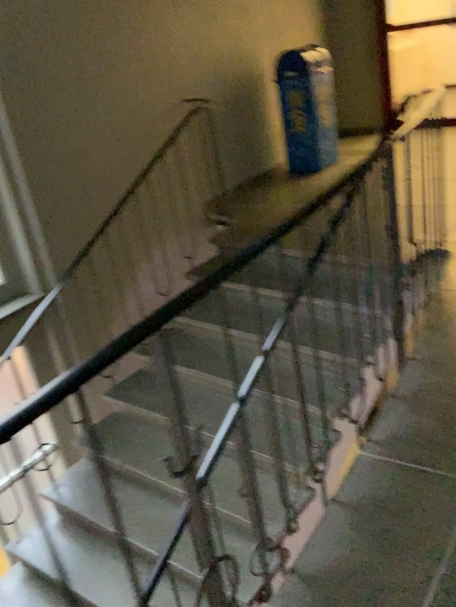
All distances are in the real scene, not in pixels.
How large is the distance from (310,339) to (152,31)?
106 inches

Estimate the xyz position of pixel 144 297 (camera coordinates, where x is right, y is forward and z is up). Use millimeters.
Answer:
(-592, 4432, 42)

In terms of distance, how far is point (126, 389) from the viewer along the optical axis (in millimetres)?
4083

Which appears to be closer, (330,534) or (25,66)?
(330,534)

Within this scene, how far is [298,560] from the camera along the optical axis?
5.84ft

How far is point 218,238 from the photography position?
469 cm

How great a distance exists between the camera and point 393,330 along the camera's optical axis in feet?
8.71

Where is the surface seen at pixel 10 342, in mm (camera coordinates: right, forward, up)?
(-1371, 3960, -243)

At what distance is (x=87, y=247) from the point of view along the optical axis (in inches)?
171

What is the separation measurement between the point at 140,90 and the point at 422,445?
11.6 ft

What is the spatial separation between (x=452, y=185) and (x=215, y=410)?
2.58m

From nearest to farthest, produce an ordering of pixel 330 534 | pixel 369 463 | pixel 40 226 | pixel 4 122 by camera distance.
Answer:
pixel 330 534 → pixel 369 463 → pixel 4 122 → pixel 40 226

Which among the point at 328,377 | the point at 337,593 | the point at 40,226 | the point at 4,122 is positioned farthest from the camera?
the point at 40,226

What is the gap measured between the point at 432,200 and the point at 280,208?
3.65 ft

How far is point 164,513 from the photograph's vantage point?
3369 mm

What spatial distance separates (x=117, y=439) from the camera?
3.98 m

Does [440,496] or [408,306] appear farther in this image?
[408,306]

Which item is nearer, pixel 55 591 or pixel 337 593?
pixel 337 593

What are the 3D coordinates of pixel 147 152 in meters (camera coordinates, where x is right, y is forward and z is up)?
(-0.62, 4.77, 1.15)

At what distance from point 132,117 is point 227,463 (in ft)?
9.18

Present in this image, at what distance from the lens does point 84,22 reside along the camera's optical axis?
13.5 ft

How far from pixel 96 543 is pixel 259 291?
1.77 meters

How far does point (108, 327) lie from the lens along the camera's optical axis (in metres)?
4.30
